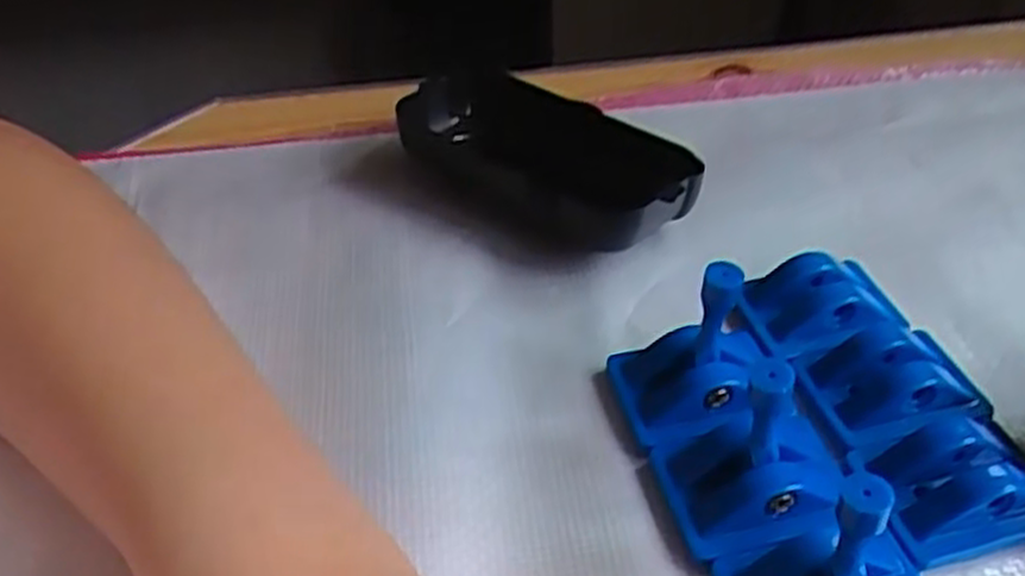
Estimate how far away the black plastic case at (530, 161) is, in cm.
32.9
